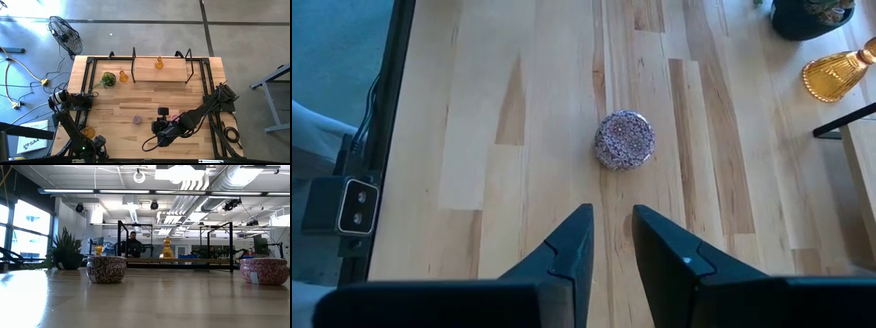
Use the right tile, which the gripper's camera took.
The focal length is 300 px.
left or right of the gripper, the lilac round holder at (624, 139)?
=> Right.
How far is it, along the gripper's heading, from the fingertips to the lilac round holder at (624, 139)? A rough figure will do.
=> Around 8 in.
